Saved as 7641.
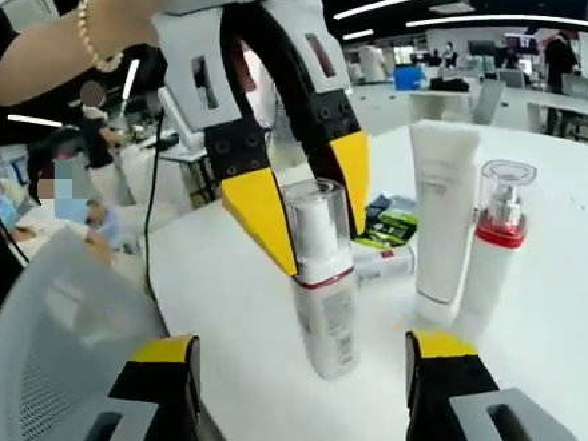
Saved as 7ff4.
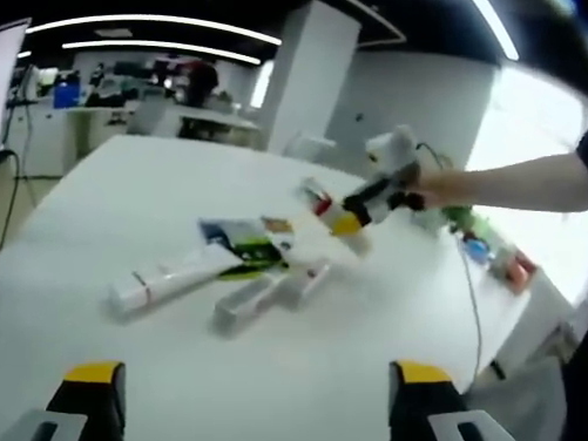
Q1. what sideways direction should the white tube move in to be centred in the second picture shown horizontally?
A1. right

